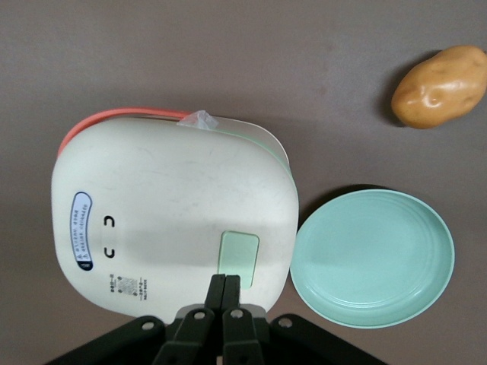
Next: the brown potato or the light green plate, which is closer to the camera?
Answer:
the brown potato
